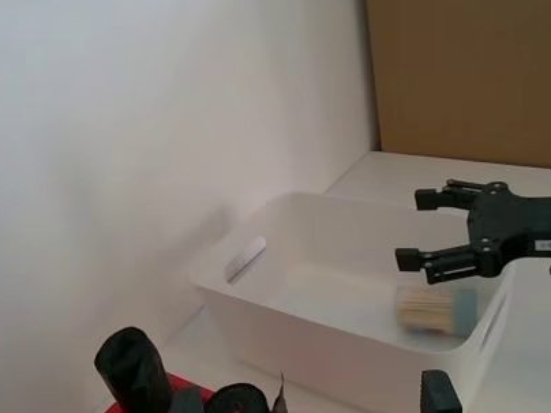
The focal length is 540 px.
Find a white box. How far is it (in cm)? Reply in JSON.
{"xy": [298, 285], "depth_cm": 69.1}
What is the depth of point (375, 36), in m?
0.88
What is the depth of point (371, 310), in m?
0.63
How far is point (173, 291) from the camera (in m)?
0.66
